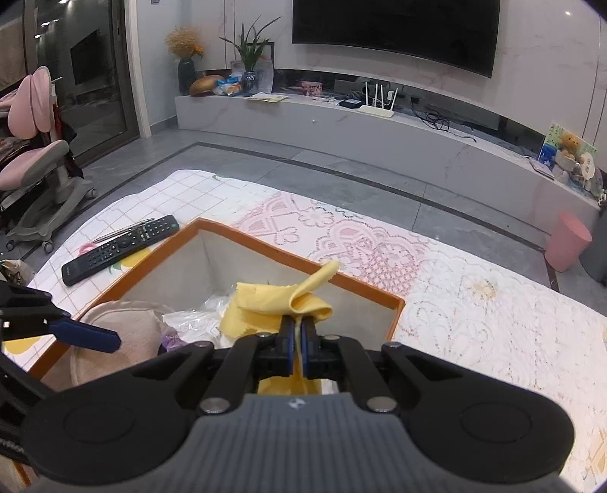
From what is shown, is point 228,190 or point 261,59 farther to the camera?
point 261,59

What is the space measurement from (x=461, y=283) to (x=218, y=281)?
0.324 m

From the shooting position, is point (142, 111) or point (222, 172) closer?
point (222, 172)

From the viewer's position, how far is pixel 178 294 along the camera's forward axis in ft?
0.902

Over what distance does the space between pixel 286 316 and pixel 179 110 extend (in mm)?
2363

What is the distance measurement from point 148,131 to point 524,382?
2.604 meters

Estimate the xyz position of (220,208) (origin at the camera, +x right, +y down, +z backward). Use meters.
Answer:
(-0.134, -0.082, -0.469)

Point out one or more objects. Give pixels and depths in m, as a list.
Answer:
- box (364,290): 0.208 m
- yellow cloth (273,305): 0.135 m

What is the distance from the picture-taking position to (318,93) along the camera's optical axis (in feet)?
5.289

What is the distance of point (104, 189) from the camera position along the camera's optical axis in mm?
1353

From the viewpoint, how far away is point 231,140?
1778 mm

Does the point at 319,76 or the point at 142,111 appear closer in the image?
the point at 319,76

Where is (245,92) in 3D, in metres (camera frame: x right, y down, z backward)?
(-0.365, -1.106, -1.672)

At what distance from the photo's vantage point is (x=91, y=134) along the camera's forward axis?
1.671m

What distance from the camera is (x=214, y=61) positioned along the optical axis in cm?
178.1

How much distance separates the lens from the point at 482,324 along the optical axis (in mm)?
304

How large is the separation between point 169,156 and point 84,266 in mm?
1536

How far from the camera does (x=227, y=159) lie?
155.2 cm
